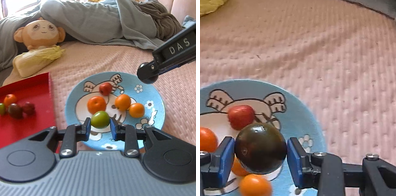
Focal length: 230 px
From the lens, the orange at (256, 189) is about 213 mm away.
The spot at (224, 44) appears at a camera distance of 354 mm.
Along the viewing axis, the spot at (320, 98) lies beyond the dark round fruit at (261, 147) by 164 mm.
